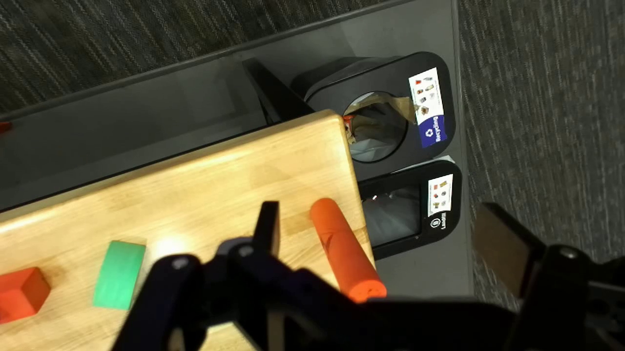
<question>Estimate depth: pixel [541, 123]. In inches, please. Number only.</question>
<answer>68.1</answer>
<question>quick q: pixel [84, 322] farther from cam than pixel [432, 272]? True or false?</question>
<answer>false</answer>
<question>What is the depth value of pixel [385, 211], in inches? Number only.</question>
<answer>45.6</answer>
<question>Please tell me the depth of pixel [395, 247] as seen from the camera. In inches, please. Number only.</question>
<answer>45.5</answer>
